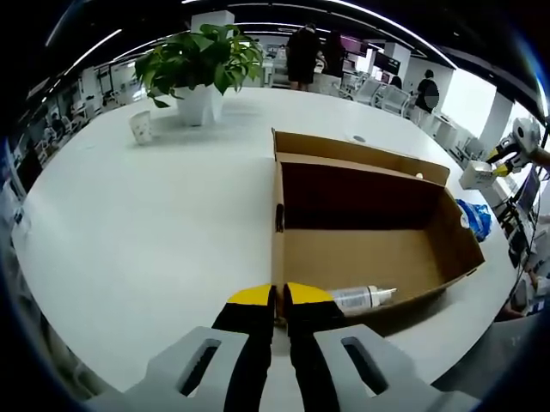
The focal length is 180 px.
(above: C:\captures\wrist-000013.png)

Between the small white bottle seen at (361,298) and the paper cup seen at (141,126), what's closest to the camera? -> The small white bottle, by the look of it.
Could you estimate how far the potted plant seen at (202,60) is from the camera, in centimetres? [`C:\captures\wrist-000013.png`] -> Estimated at 28cm.
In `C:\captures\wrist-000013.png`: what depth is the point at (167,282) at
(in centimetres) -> About 17cm from the camera.
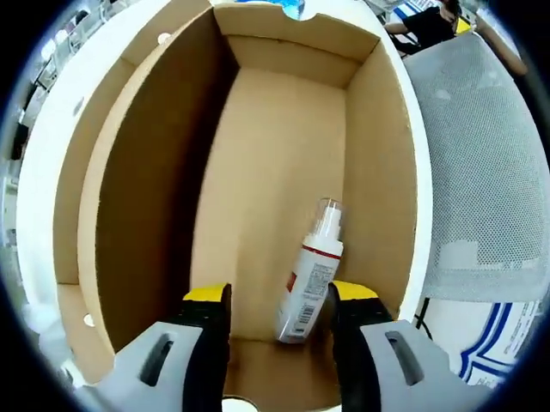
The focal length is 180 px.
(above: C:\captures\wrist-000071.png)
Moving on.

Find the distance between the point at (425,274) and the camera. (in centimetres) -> Looks like 17cm.
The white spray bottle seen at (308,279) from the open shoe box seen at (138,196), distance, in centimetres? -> Roughly 13cm.
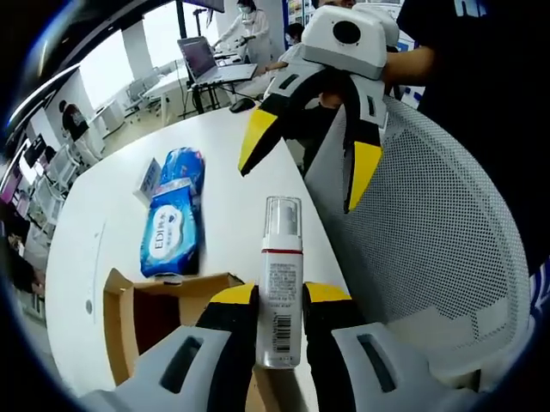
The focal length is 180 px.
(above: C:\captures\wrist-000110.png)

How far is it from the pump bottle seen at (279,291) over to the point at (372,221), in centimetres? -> About 21cm.
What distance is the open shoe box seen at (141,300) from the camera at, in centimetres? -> Roughly 17cm.
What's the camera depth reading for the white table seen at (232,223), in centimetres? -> The white table seen at (232,223) sits about 32cm away.
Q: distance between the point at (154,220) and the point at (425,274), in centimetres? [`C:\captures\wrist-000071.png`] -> My estimate is 30cm.
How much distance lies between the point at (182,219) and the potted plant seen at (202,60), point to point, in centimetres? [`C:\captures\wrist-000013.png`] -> 35cm or so.
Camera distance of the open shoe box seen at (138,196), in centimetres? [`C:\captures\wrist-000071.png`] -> That's 8cm.
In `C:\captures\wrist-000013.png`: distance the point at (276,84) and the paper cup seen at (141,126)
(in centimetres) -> Best guess: 288cm.
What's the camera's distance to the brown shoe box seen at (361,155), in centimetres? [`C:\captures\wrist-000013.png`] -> I'd say 35cm.
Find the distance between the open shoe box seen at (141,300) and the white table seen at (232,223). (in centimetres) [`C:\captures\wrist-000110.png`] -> Roughly 21cm.
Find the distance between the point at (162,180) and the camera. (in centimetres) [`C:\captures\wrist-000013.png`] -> Somewhere near 29cm.
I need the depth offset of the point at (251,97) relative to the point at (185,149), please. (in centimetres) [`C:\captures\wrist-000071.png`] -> It's 3cm farther away.
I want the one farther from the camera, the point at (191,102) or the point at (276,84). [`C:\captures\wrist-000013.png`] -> The point at (276,84) is further away.
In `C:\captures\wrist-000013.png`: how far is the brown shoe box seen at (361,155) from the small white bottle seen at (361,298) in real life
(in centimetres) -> About 29cm, straight-line.
